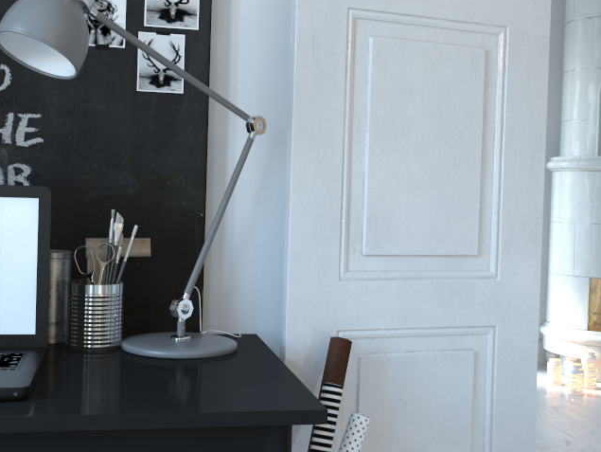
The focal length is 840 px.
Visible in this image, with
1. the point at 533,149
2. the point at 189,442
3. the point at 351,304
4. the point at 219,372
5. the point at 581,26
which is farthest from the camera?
the point at 581,26

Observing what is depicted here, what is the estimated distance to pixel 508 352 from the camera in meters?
2.05

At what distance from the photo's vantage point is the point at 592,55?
501 centimetres

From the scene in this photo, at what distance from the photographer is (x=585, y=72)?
5.04 meters

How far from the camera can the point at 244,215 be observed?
198cm

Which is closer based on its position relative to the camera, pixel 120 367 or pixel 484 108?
pixel 120 367

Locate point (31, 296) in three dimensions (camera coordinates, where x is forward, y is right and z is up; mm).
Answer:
(1520, -487, -127)

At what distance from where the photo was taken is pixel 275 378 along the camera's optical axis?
143 centimetres

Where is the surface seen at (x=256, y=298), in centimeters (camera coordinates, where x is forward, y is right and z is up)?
(200, -10, -17)

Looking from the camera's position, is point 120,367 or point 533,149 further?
point 533,149

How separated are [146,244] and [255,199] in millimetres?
330

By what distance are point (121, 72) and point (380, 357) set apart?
0.87 metres

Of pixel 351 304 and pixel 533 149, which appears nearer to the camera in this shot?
pixel 351 304

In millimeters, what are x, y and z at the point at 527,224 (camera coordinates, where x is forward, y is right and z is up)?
(2052, 554, 5)

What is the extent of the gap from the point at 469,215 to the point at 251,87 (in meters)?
0.60

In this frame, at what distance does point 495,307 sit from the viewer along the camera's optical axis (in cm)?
203

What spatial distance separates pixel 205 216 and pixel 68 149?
1.14ft

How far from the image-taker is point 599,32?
16.3 ft

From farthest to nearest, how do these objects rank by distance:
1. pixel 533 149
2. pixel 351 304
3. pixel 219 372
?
pixel 533 149
pixel 351 304
pixel 219 372

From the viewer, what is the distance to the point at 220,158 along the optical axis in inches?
77.3

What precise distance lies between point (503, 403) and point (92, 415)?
47.0 inches

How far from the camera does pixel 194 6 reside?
6.17 feet

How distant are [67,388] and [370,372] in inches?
31.5
